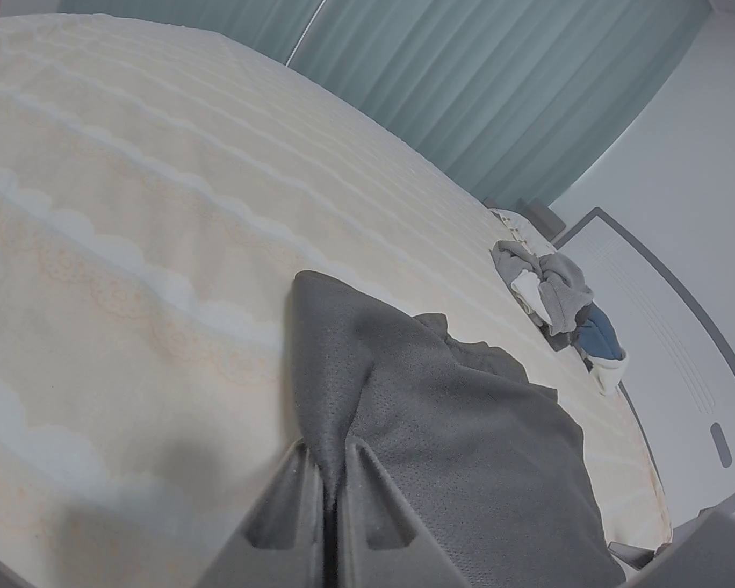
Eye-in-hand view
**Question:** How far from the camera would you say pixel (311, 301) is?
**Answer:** About 0.128 meters from the camera.

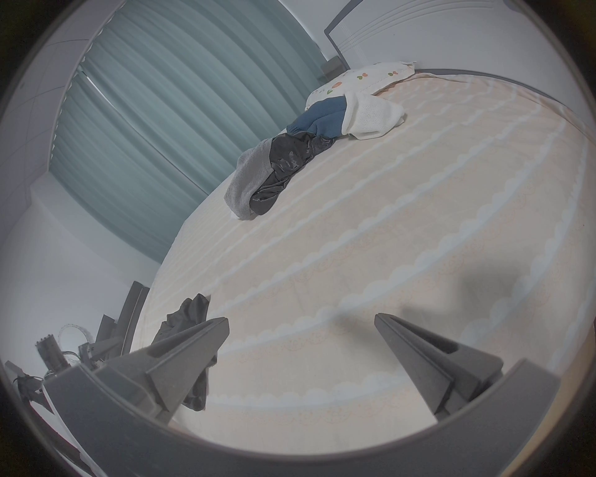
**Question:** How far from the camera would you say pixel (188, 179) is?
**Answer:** About 1.398 meters from the camera.

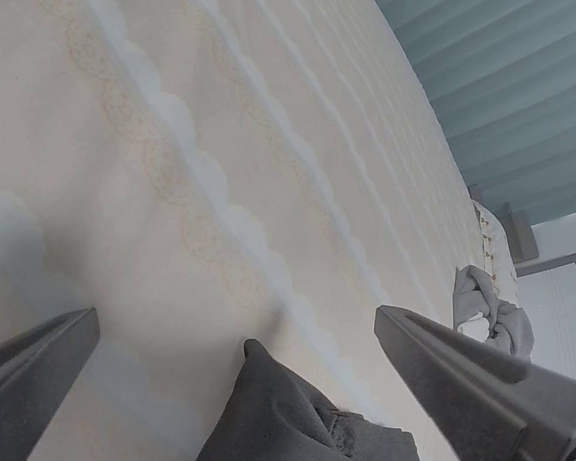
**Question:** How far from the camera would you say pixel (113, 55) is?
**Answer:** About 0.093 meters from the camera.

